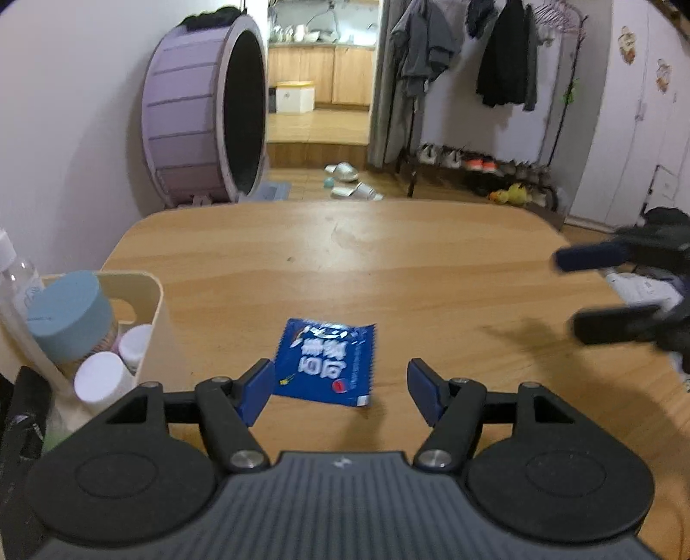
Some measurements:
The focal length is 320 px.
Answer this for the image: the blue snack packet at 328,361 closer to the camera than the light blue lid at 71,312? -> no
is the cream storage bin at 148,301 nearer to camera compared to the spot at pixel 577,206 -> yes
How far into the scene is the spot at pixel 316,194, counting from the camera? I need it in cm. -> 165.2
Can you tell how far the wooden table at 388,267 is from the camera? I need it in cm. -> 28.3
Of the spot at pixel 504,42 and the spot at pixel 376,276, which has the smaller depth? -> spot at pixel 376,276
